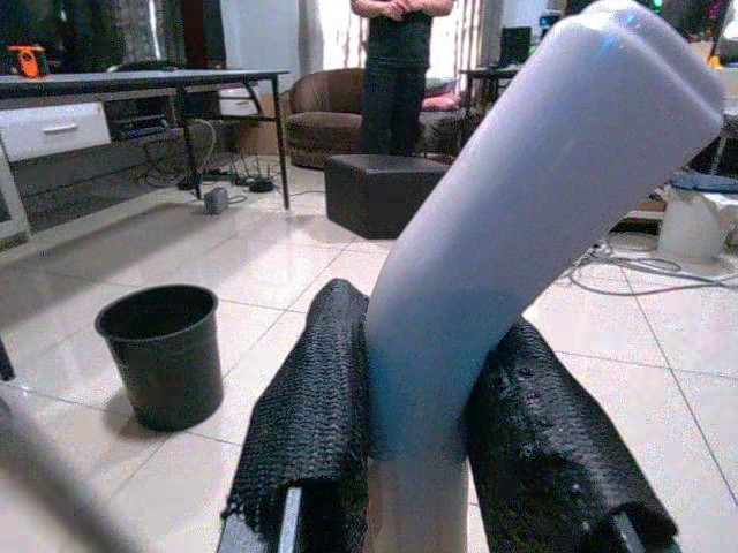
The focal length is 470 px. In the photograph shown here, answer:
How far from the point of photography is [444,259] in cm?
6.6

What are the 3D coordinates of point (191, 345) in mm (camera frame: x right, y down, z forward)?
(-333, 139, 888)

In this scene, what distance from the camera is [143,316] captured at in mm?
1011

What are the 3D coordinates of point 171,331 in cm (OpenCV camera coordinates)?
(-44.3, 13.5, 105.6)

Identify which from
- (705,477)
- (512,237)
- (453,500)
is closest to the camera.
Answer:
(512,237)

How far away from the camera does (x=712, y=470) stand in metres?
0.861

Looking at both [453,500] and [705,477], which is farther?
[705,477]

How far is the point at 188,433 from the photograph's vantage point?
0.942 m

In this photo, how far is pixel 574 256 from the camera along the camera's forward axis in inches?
2.57

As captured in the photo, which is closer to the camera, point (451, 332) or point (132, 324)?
point (451, 332)

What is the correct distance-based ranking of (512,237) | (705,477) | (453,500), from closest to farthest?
1. (512,237)
2. (453,500)
3. (705,477)

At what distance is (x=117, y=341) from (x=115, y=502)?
275 mm

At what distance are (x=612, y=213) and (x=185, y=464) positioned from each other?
0.964m

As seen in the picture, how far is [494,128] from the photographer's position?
0.215 feet

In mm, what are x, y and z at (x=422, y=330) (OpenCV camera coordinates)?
(8, 9, 69)

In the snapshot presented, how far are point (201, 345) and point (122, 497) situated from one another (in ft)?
0.942

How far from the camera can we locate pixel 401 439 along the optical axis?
7.6cm

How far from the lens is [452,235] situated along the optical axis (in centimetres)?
6.6

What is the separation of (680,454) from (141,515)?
38.80 inches

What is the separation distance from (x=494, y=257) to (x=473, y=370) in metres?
0.018

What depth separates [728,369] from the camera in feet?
3.655

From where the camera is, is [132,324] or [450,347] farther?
[132,324]

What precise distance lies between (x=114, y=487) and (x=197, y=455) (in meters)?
0.143
